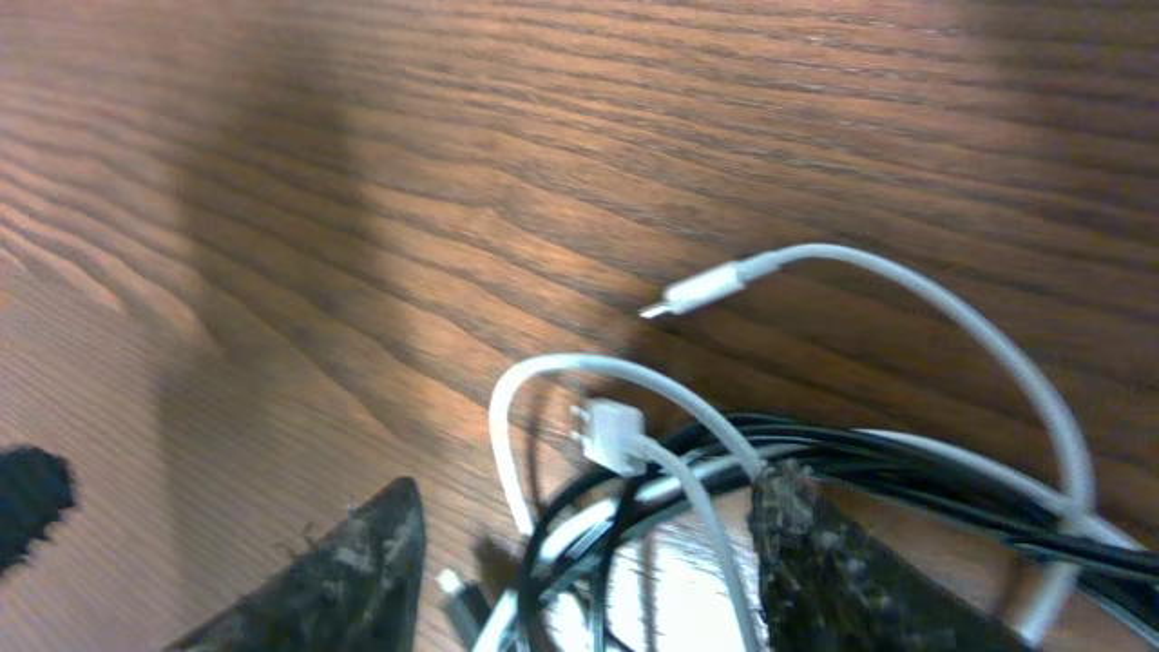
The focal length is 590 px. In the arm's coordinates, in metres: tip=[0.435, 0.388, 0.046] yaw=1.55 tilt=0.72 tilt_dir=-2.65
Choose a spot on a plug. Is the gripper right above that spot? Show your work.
Plug: at (609, 419)
Going straight down, the gripper lands at: (651, 507)
Offset right in the picture ≈ -0.010 m
Offset up in the picture ≈ 0.021 m
Picture right, in the arm's axes = (cos(yaw), sin(yaw)) = (cos(1.55), sin(1.55)) = (0.021, 1.000)
Picture up, in the arm's axes = (-sin(yaw), cos(yaw)) = (-1.000, 0.021)
Move = offset right * picture right + offset up * picture up = -0.010 * (0.021, 1.000) + 0.021 * (-1.000, 0.021) = (-0.021, -0.010) m
Target = tip + move = (0.435, 0.388) + (-0.021, -0.010) = (0.414, 0.378) m
Length of the move = sqrt((-0.021)^2 + (-0.010)^2) = 0.023 m
Lined up (within 0.02 m)? 0.023 >= 0.02, so no
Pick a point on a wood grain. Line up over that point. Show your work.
Wood grain: at (355, 198)
Going straight down, the gripper lands at: (651, 507)
Offset right in the picture ≈ -0.094 m
Offset up in the picture ≈ 0.089 m
Picture right, in the arm's axes = (cos(yaw), sin(yaw)) = (cos(1.55), sin(1.55)) = (0.021, 1.000)
Picture up, in the arm's axes = (-sin(yaw), cos(yaw)) = (-1.000, 0.021)
Move = offset right * picture right + offset up * picture up = -0.094 * (0.021, 1.000) + 0.089 * (-1.000, 0.021) = (-0.091, -0.092) m
Target = tip + move = (0.435, 0.388) + (-0.091, -0.092) = (0.344, 0.296) m
Length of the move = sqrt((-0.091)^2 + (-0.092)^2) = 0.129 m
Lined up before the move (within 0.02 m)? 0.129 >= 0.02, so no
